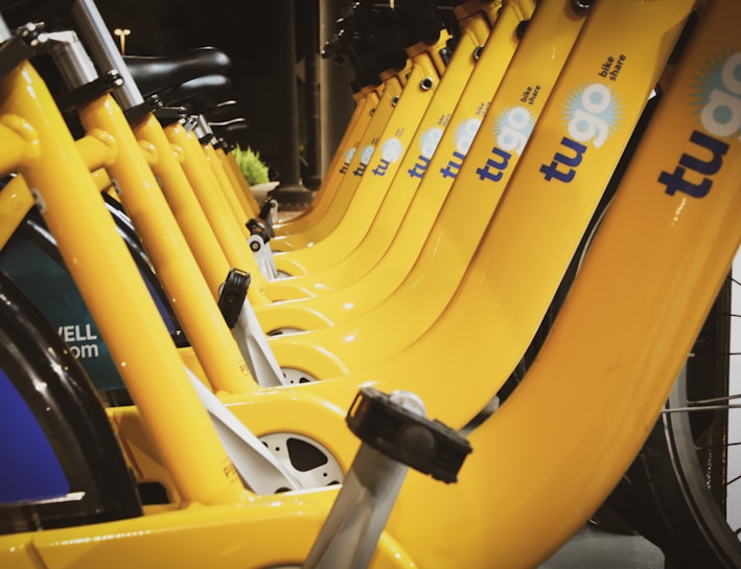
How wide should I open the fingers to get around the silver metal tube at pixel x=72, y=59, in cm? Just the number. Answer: 3.4
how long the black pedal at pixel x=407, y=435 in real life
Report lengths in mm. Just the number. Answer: 95
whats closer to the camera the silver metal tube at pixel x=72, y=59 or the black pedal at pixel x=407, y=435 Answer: black pedal
